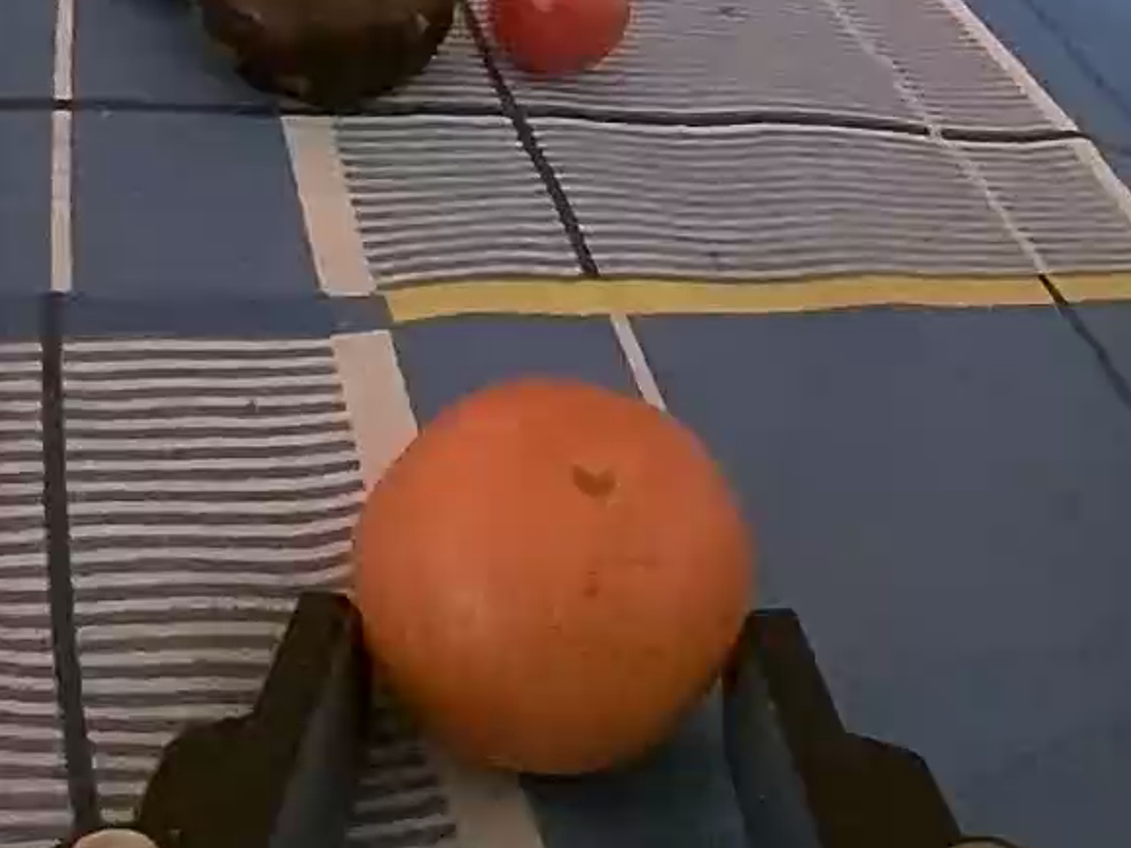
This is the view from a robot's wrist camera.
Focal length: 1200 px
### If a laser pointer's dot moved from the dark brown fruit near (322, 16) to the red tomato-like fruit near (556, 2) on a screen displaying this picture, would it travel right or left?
right

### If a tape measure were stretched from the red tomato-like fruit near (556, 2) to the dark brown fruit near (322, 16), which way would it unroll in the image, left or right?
left

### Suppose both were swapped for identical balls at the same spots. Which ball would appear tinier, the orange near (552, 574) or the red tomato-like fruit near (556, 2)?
the red tomato-like fruit

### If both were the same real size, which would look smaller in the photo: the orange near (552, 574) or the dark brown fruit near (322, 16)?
the dark brown fruit

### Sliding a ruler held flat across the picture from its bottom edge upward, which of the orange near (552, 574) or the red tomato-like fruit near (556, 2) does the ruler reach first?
the orange

